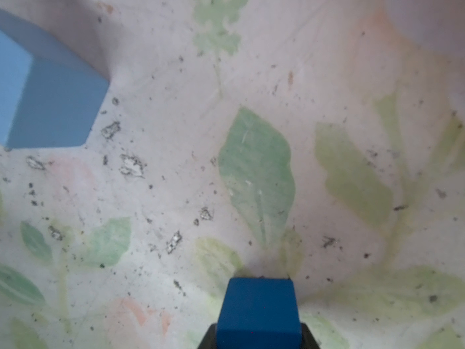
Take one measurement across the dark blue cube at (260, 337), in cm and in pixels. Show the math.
Real size ≈ 2.9 cm
Edges: (216, 337), (301, 337)
Size in the image = 301 - 216 = 85 px
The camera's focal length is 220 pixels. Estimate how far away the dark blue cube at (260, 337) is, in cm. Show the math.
Distance = focal length · real size / size in the image = 220 · 2.9 / 85 = 7.5 cm
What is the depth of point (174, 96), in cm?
8.9
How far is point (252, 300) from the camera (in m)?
0.09
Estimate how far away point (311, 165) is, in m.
0.09
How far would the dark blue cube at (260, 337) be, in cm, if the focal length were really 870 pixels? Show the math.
Distance = focal length · real size / size in the image = 870 · 2.9 / 85 = 29.7 cm
